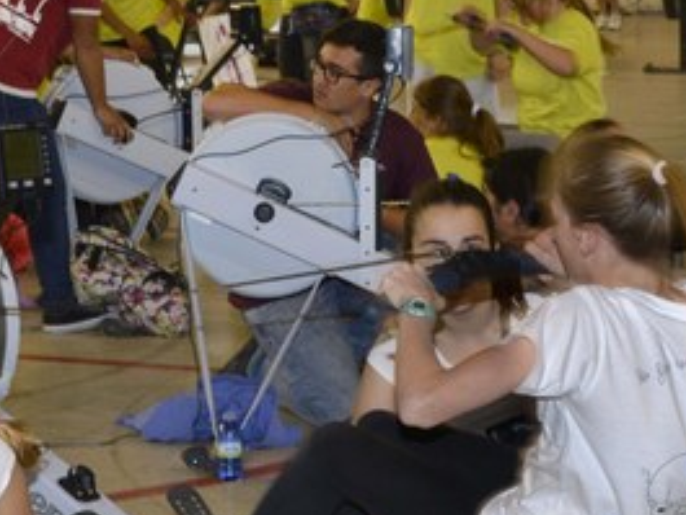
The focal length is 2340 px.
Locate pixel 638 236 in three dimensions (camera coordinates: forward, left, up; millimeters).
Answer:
(3637, -458, 32)

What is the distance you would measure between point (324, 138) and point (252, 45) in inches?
111

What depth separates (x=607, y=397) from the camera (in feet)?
11.6

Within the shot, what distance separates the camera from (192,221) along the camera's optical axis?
591 centimetres

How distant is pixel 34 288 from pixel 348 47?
2546mm

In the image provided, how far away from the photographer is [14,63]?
25.7 ft

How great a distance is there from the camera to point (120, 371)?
7.36 metres

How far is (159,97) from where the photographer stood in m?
8.52

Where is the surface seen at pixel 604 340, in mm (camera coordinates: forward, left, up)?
(3537, -395, -125)

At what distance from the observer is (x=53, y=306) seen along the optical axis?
7.35 metres

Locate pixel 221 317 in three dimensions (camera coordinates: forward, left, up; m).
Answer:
(8.28, 0.43, -0.21)

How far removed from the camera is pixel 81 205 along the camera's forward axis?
9.06 meters

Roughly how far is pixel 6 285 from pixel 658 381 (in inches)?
58.7

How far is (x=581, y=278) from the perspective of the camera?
3.72m

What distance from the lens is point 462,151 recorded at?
7062 mm
